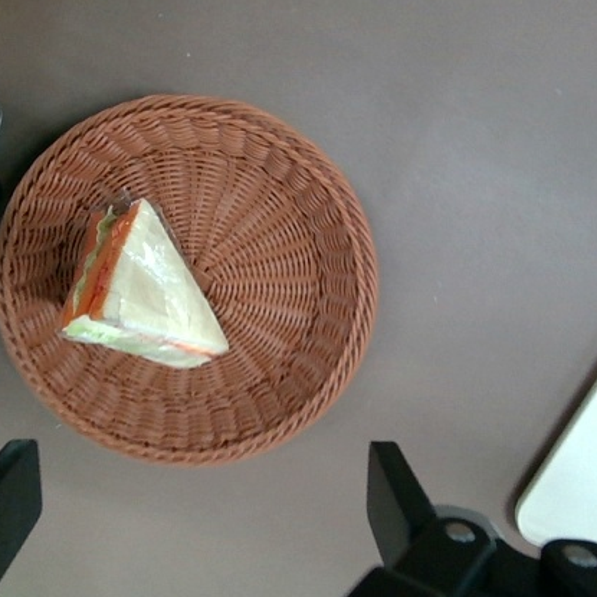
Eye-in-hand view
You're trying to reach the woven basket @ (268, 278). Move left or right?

right

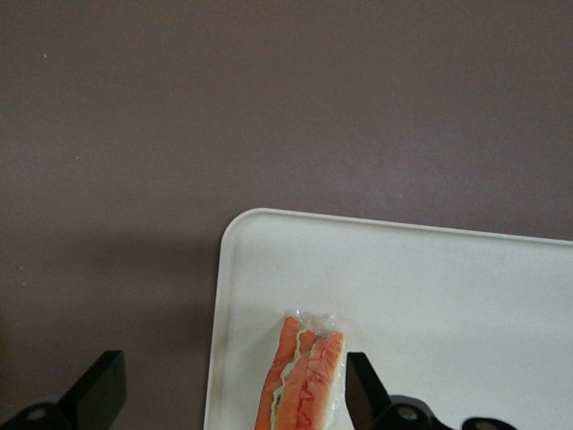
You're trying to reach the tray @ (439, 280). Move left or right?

right

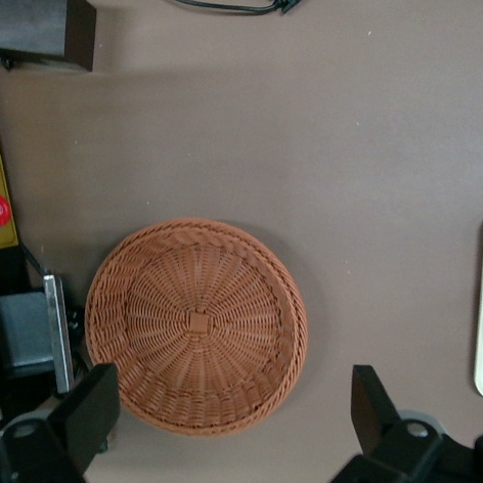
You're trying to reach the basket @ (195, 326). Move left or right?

left

